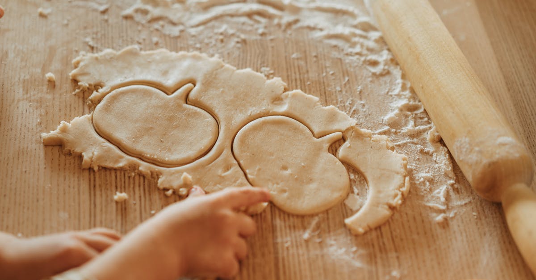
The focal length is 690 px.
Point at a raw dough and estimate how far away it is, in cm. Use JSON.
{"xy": [227, 114], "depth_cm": 47.6}
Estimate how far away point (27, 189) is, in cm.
44.9
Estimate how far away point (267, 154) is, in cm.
45.9
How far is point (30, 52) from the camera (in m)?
0.520
